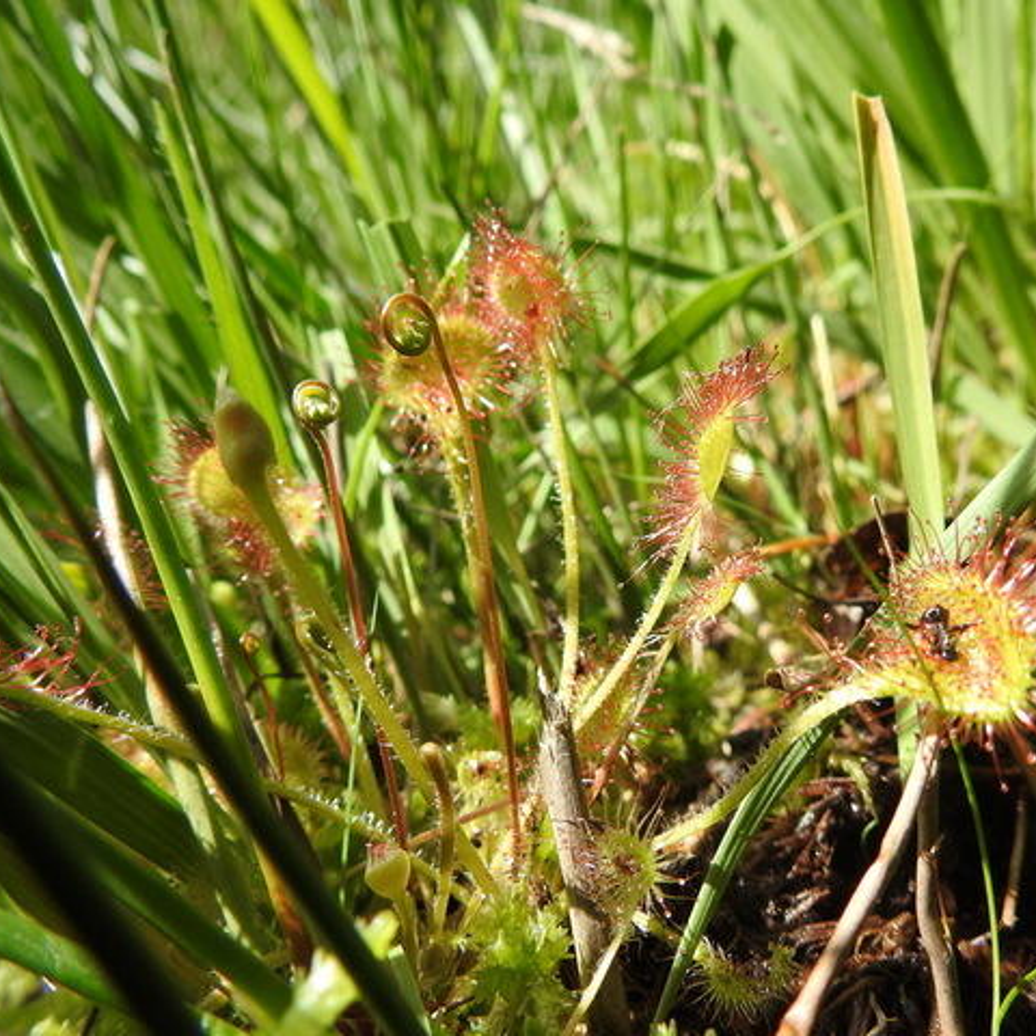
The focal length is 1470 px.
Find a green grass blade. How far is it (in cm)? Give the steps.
Pixel: (898, 318)
Opposite edges: (868, 98), (929, 538)
Apparent size = √((929 - 868)² + (538 - 98)²) = 444 px
Real size ≈ 3.4 cm
Distance = focal length × real size / apparent size = 1470 × 3.4 / 444 = 11.3 cm
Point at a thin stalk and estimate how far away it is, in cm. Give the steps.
Pixel: (475, 538)
Opposite edges: (419, 296), (519, 853)
Apparent size = √((519 - 419)² + (853 - 296)²) = 566 px
Real size ≈ 4.3 cm
Distance = focal length × real size / apparent size = 1470 × 4.3 / 566 = 11.2 cm
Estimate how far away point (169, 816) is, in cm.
10.8
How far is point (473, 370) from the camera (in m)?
0.12
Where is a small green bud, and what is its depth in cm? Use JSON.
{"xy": [242, 443], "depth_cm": 9.3}
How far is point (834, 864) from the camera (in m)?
0.12
